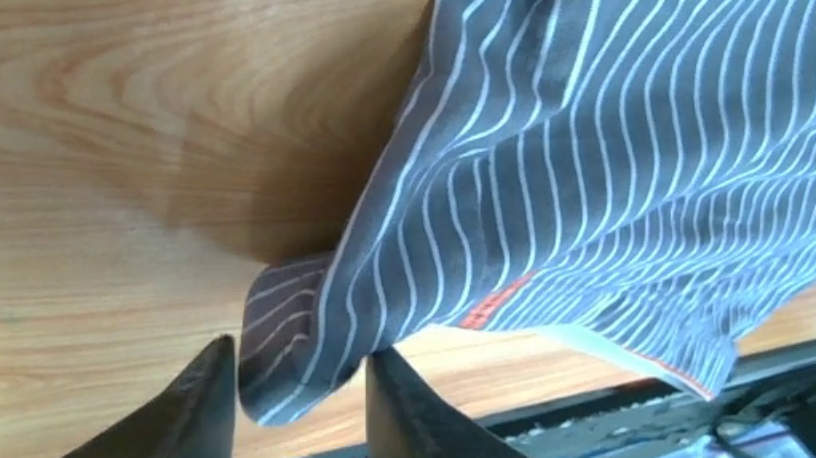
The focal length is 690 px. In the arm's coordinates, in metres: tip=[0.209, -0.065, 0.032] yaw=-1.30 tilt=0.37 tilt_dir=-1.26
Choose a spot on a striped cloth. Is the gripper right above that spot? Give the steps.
Striped cloth: at (685, 115)
Going straight down, the gripper lands at: (299, 355)
Gap right in the picture ≈ 0.103 m
Gap up in the picture ≈ 0.026 m
Picture right, in the arm's axes = (cos(yaw), sin(yaw)) = (cos(-1.30), sin(-1.30)) = (0.267, -0.964)
Picture up, in the arm's axes = (-sin(yaw), cos(yaw)) = (0.964, 0.267)
Move = gap right · picture right + gap up · picture up = 0.103 · (0.267, -0.964) + 0.026 · (0.964, 0.267) = (0.053, -0.092) m
Goal = tip + move = (0.209, -0.065) + (0.053, -0.092) = (0.262, -0.157) m
Length of the move = √(0.053² + (-0.092)²) = 0.106 m
Lined up (within 0.02 m)? 0.106 ≥ 0.02, so no
